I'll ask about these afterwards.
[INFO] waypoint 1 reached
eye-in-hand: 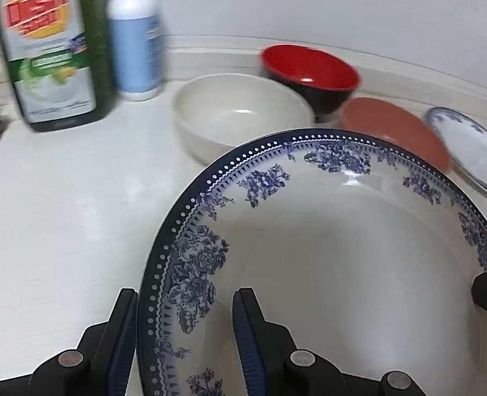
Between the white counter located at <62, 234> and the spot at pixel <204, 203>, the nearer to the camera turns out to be the spot at pixel <204, 203>.
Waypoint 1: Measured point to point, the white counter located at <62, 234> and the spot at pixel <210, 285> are 16.6 centimeters apart.
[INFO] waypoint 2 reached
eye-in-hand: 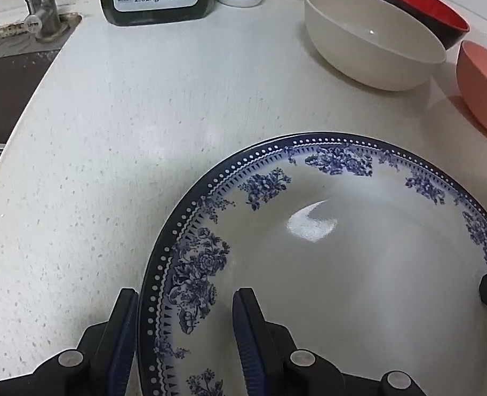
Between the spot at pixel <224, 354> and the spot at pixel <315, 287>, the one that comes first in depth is the spot at pixel <224, 354>.
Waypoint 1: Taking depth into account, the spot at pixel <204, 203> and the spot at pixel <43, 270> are 15.3 centimeters apart.
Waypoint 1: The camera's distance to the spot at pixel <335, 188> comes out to 16.8 centimeters.
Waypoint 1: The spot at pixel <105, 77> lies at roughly 31.3 centimeters from the camera.
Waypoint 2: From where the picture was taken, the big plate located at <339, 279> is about 15.0 centimeters away.
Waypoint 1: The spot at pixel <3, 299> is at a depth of 18.1 centimeters.
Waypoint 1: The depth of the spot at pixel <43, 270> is 20.4 centimeters.
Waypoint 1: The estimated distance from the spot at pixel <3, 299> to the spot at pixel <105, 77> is 24.6 centimeters.
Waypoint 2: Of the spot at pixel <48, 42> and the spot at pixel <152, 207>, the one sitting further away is the spot at pixel <48, 42>.
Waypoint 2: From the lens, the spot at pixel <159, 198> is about 16.3 centimeters away.
